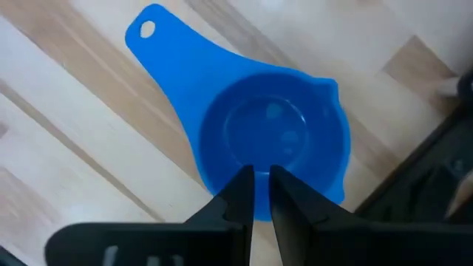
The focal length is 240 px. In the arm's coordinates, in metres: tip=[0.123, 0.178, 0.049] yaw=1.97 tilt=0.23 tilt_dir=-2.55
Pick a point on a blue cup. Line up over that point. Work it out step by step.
Blue cup: pixel (260, 111)
Spot straight below the gripper: (260, 156)
Offset right in the image: about 0.000 m
Offset up in the image: about 0.026 m
Image right, in the arm's axes = (cos(yaw), sin(yaw)) = (cos(1.97), sin(1.97)) = (-0.389, 0.921)
Image up, in the arm's axes = (-sin(yaw), cos(yaw)) = (-0.921, -0.389)
Move = offset right * image right + offset up * image up = 0.000 * (-0.389, 0.921) + 0.026 * (-0.921, -0.389) = (-0.024, -0.010) m
Goal = tip + move = (0.123, 0.178) + (-0.024, -0.010) = (0.099, 0.168) m
Distance to move = sqrt((-0.024)^2 + (-0.010)^2) = 0.026 m
Already lined up (within 0.02 m)? 0.026 >= 0.02, so no
